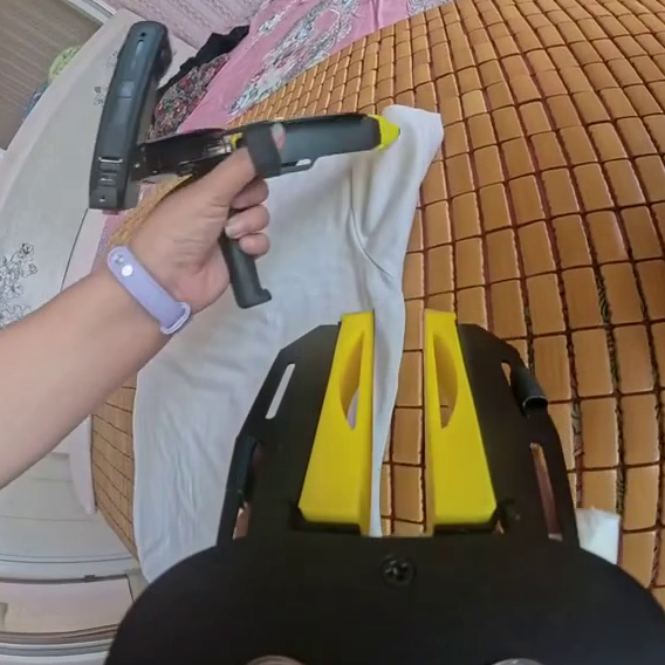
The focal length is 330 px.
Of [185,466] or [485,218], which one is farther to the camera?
[185,466]

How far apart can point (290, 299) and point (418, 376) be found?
0.475 ft

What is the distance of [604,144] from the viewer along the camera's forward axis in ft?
0.484

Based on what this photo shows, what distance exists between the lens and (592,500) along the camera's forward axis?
123 mm

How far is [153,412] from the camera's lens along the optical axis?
1.413ft

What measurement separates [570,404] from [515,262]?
9.3cm

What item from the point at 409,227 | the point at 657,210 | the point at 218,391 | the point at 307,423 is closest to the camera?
the point at 307,423

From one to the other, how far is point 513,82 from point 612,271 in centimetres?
19.2

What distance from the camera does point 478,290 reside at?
19.2 centimetres

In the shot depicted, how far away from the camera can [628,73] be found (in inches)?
5.30

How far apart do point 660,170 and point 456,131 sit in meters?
0.164

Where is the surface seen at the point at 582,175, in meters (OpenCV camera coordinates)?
(0.160, -0.104, 0.157)

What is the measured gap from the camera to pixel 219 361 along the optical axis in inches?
13.87

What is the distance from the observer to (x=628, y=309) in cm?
13.0

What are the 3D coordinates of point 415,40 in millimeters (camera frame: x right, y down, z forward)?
(82, -354, 293)

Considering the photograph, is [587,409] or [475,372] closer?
[475,372]

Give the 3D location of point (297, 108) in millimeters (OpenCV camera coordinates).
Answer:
(-62, -312, 402)

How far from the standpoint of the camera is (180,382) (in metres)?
0.398

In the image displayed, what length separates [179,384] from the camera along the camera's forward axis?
399 mm

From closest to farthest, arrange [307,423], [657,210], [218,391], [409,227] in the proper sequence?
[307,423], [657,210], [409,227], [218,391]

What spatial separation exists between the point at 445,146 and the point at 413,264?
0.108m

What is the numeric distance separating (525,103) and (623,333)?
0.198 m

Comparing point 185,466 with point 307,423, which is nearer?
point 307,423
